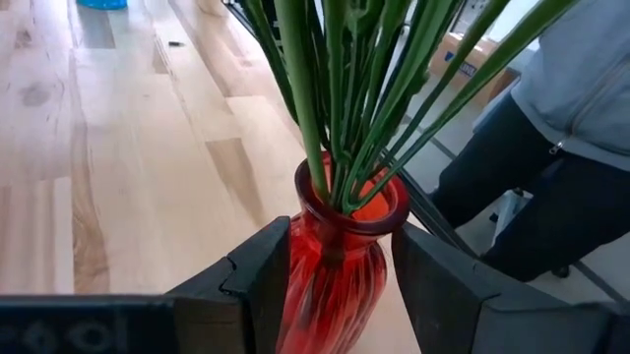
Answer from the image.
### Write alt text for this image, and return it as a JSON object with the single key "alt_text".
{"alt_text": "A gripper's dark jaws on either side of a red vase holding green stems, above a light wood surface."}

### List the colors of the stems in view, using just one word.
Green

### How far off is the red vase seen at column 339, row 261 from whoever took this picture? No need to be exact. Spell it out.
eleven centimetres

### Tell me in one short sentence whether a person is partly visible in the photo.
Yes, part of a person is visible.

